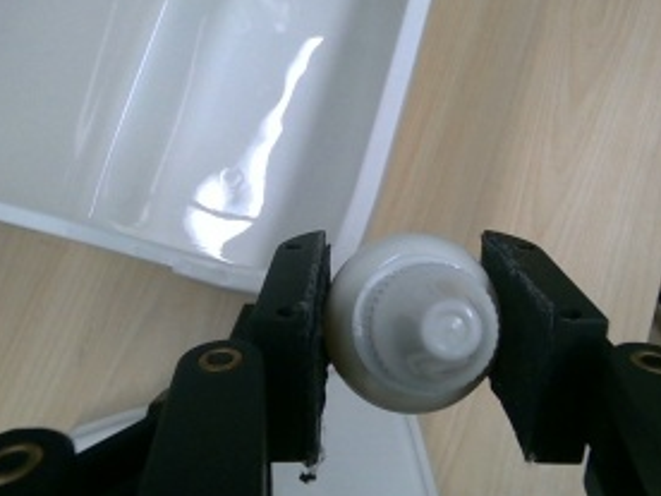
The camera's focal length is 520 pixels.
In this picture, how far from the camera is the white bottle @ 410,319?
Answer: Somewhere near 80 mm.
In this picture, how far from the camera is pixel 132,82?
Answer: Somewhere near 315 mm.
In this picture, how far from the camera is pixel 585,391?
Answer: Somewhere near 73 mm.
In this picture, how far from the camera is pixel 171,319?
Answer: Somewhere near 290 mm.
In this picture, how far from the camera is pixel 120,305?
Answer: Somewhere near 294 mm.
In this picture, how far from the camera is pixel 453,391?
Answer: Somewhere near 84 mm.
